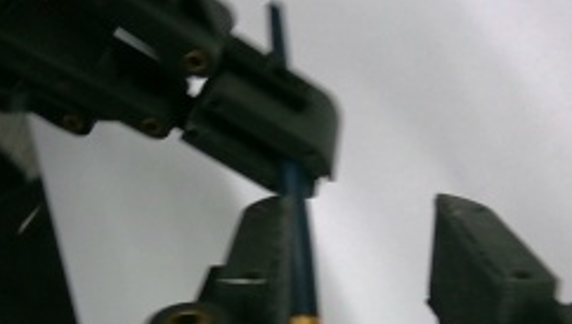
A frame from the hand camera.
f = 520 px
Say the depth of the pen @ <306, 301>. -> 3.9 in
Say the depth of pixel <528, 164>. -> 9.4 in
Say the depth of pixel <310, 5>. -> 11.9 in
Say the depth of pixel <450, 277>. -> 3.6 in
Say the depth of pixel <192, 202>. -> 10.5 in
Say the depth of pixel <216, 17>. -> 4.8 in
